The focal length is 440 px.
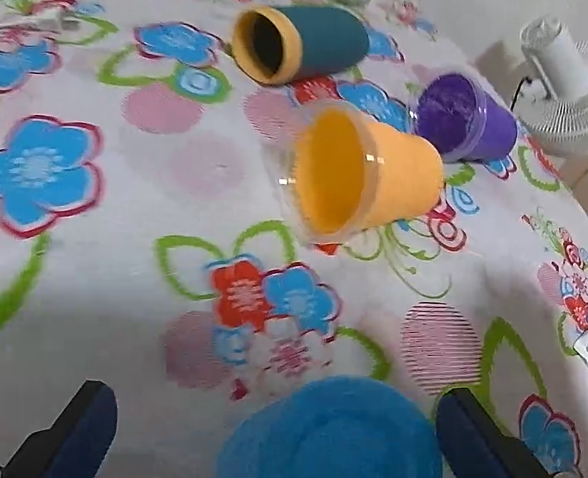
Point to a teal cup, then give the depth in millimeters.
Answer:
(302,43), 300 millimeters

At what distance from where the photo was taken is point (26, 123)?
23.8 cm

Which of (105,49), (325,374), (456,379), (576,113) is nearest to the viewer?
(325,374)

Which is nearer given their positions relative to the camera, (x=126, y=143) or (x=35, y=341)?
(x=35, y=341)

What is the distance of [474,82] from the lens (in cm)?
29.6

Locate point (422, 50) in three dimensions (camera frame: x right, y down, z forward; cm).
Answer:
(15.8, -23.1, 48.6)

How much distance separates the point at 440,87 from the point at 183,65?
0.678 feet

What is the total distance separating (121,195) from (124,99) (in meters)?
0.09

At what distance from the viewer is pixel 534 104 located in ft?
2.46

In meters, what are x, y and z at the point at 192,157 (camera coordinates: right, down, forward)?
(-0.062, -0.050, 0.260)

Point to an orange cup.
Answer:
(362, 175)

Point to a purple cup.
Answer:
(466, 118)

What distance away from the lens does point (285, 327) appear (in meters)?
0.21

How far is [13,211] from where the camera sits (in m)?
0.20

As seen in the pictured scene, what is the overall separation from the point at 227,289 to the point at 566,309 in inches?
10.27

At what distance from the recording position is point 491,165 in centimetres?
37.1

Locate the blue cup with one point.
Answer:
[327,471]

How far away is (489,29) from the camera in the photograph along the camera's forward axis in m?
0.77

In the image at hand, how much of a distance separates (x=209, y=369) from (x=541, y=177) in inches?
15.17

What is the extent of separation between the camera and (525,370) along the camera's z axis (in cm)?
24.4

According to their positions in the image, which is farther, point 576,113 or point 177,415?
point 576,113
